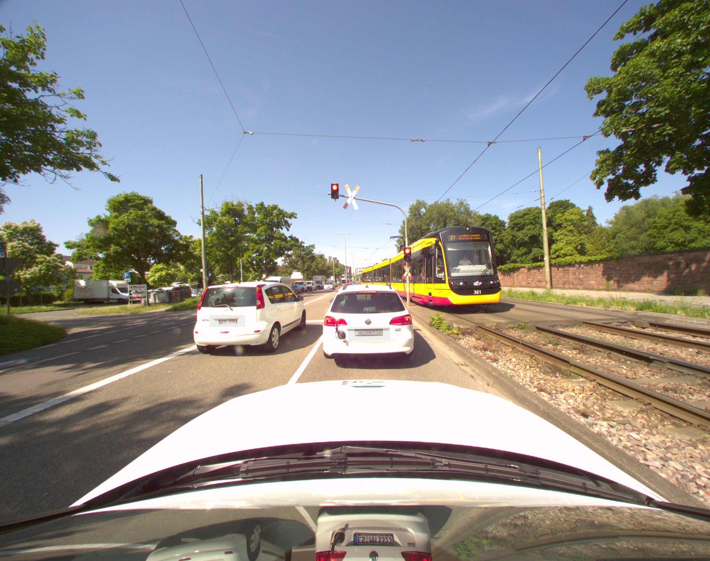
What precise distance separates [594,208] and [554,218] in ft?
30.0

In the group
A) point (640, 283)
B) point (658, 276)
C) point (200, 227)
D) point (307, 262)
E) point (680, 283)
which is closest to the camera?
point (680, 283)

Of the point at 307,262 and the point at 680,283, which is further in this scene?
the point at 307,262

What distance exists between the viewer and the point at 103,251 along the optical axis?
67.8ft

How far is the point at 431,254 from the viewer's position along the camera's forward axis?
1099 cm

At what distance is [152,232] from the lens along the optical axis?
21.8 metres

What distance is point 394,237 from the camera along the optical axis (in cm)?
2580

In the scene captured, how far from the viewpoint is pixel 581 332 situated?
21.7 ft

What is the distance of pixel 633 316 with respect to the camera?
313 inches

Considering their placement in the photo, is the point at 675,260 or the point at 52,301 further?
the point at 52,301

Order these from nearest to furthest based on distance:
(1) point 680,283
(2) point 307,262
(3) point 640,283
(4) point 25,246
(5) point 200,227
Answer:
(1) point 680,283 < (3) point 640,283 < (5) point 200,227 < (4) point 25,246 < (2) point 307,262

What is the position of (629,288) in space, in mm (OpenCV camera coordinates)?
(14791, 498, 14571)

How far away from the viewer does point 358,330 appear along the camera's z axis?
4.62 metres

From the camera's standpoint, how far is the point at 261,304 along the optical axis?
555 centimetres

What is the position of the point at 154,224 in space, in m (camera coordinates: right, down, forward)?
(-16.62, -4.36, 21.52)

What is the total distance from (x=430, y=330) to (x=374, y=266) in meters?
25.2

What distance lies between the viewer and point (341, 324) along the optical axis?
4821 millimetres

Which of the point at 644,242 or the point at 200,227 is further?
the point at 644,242

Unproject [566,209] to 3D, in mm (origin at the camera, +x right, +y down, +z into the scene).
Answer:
(62074, -20525, 79885)

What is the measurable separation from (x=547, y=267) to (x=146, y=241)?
31.0m

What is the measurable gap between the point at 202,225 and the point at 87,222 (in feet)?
27.1

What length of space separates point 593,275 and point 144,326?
2454cm

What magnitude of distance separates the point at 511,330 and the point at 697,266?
11320mm
